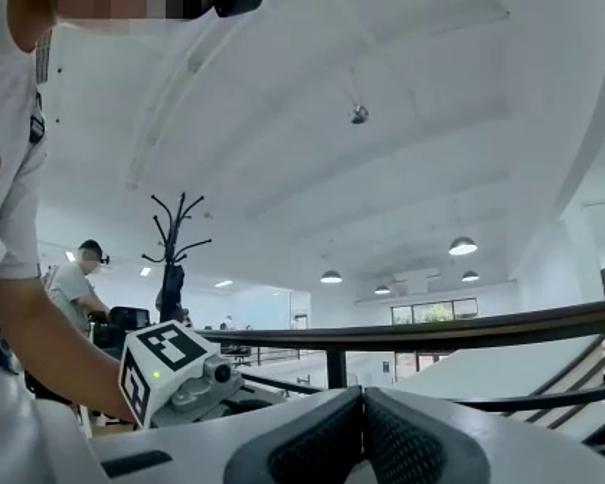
Which of the two, the spot at pixel (506, 329) or the spot at pixel (506, 140), is further from the camera? Format: JSON
Answer: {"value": "spot at pixel (506, 140)"}
the spot at pixel (307, 356) vs the spot at pixel (355, 291), which is further away
Format: JSON
Answer: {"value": "spot at pixel (355, 291)"}
What's the distance to the spot at pixel (500, 131) from the camera position? Report lengths in feet. Format: JSON
Answer: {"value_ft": 8.7}
